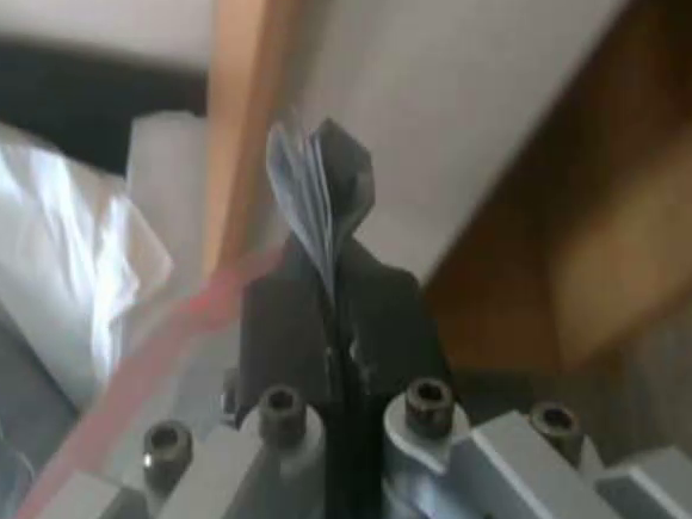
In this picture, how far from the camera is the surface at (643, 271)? 0.543 metres
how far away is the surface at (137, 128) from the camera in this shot 0.698 metres
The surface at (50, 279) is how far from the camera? 0.648 metres
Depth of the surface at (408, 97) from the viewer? 0.308 metres
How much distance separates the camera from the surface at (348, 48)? 0.279 metres
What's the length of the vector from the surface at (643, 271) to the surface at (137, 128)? 0.556 metres
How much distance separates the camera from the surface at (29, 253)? 0.647 metres
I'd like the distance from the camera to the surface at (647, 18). 0.551 metres
